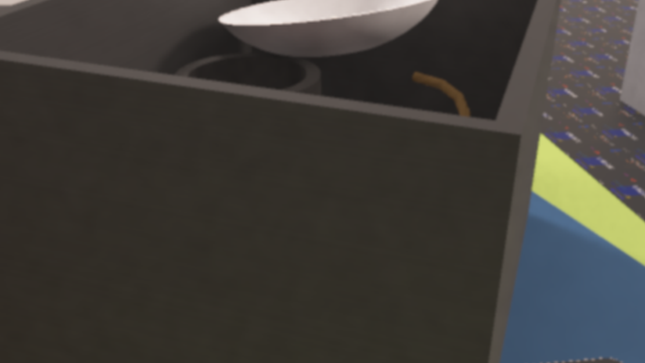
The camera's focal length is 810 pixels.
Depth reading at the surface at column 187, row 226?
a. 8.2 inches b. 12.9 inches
b
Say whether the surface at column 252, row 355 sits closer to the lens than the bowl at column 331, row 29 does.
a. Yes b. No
a
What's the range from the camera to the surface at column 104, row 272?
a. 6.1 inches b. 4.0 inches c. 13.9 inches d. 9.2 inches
c
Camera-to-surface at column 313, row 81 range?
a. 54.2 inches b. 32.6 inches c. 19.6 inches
c
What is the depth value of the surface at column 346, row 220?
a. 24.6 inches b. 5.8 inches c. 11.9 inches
c
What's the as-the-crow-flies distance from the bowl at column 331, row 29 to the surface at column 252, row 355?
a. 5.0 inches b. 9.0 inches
b
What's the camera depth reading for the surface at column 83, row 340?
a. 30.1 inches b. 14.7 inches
b
